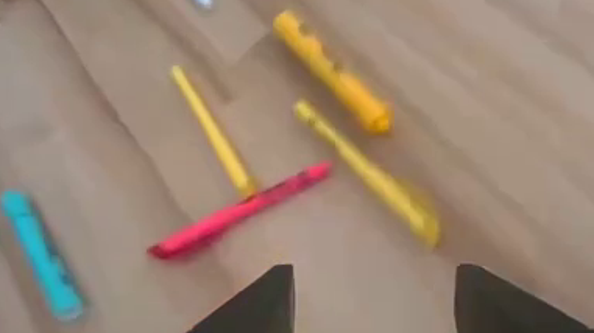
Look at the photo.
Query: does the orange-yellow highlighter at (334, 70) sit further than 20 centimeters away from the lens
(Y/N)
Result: Y.
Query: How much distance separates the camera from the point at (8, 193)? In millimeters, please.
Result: Approximately 408 millimeters.
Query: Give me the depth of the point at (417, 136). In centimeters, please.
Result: Approximately 32.4 centimeters.
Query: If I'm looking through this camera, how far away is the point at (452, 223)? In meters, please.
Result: Approximately 0.296 meters.
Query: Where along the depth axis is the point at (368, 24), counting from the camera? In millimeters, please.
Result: Approximately 369 millimeters.
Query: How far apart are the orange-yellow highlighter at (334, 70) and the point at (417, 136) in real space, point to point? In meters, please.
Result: Approximately 0.072 meters.
